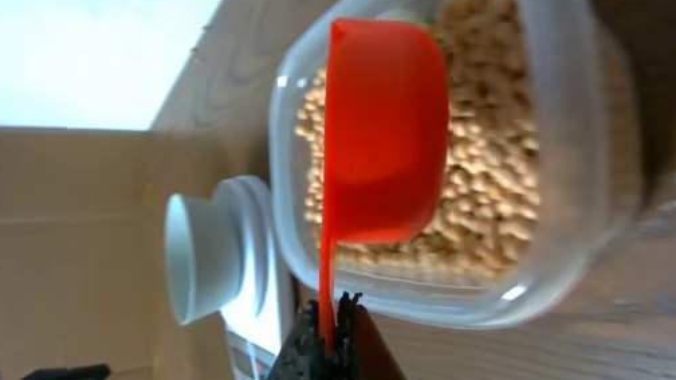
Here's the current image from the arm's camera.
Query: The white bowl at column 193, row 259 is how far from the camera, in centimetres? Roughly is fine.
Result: 35 cm.
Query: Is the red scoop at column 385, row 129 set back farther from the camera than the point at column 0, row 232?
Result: No.
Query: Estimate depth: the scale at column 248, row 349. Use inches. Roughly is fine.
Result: 17 in.
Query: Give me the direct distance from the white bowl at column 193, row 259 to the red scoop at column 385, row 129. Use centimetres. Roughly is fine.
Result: 29 cm.
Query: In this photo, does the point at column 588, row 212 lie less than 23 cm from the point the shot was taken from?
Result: Yes.
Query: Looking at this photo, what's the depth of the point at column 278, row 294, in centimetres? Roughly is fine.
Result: 37 cm.
